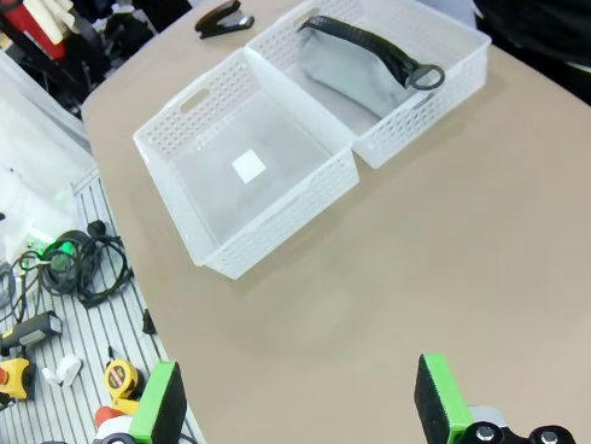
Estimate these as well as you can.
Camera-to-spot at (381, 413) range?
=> 38.2 cm.
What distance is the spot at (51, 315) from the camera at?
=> 78.8 cm.
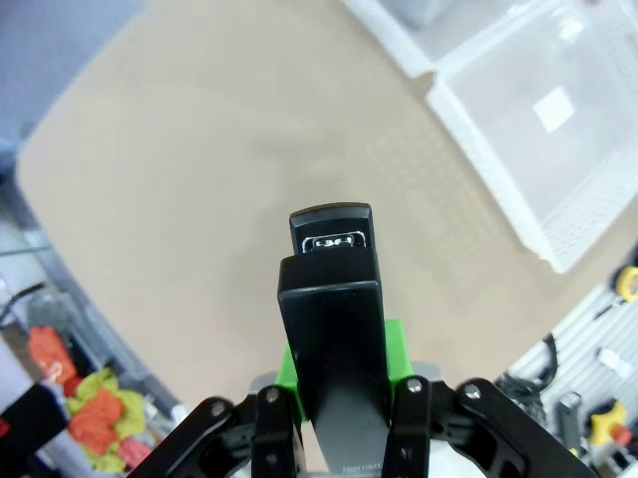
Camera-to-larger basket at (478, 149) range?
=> 28.6 cm.
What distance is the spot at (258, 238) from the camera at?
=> 35.5 cm.
